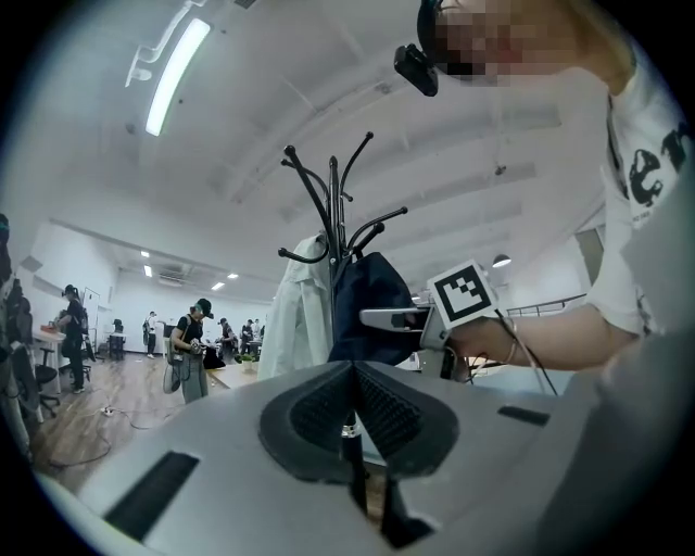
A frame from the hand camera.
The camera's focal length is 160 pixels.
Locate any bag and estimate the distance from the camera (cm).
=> <369, 305>, 27.7 cm
